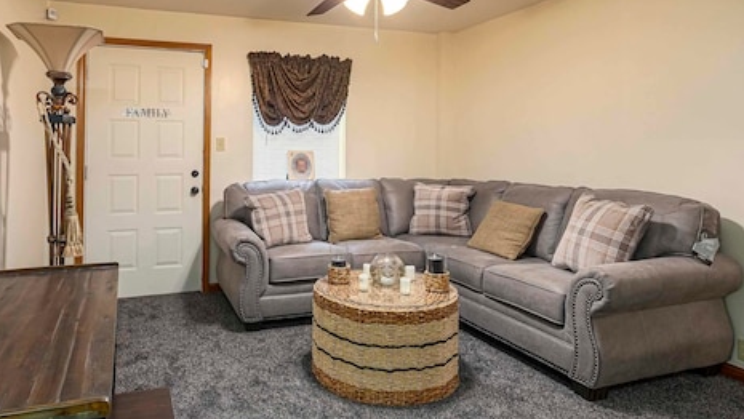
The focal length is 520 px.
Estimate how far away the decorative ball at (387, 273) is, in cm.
281.8
